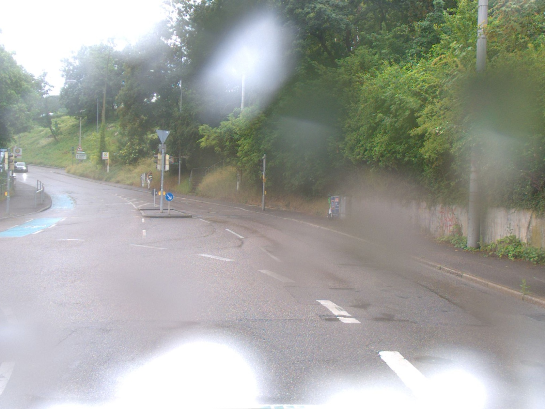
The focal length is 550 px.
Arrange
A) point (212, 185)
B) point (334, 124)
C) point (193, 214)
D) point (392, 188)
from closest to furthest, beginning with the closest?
1. point (392, 188)
2. point (334, 124)
3. point (193, 214)
4. point (212, 185)

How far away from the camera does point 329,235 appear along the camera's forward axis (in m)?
20.0

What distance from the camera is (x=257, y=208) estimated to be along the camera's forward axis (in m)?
35.1

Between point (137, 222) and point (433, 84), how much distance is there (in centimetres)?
1369

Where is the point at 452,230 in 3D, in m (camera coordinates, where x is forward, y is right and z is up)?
(17.49, 5.67, -0.77)

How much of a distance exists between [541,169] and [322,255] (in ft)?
18.2

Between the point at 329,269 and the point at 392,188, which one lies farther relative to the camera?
the point at 392,188

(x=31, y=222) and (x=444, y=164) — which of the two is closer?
(x=444, y=164)

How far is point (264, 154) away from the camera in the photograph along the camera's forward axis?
3467 cm

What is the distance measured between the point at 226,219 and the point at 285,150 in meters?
9.30

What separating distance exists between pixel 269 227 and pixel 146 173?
38.2 m

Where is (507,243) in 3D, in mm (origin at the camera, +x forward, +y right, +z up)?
(14296, 6033, -960)

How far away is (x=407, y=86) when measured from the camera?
18862 mm

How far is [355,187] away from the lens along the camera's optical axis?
2627 cm

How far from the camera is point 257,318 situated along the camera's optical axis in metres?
7.15

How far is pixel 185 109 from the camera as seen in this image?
52.0 meters

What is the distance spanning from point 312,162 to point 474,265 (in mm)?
18931

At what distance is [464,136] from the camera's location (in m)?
16.0

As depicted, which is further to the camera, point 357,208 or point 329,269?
point 357,208

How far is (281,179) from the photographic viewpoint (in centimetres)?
3485

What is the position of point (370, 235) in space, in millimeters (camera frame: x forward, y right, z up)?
(19057, 3368, -1014)

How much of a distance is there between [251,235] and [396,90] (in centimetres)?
691

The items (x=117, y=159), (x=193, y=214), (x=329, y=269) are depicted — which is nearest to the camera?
(x=329, y=269)
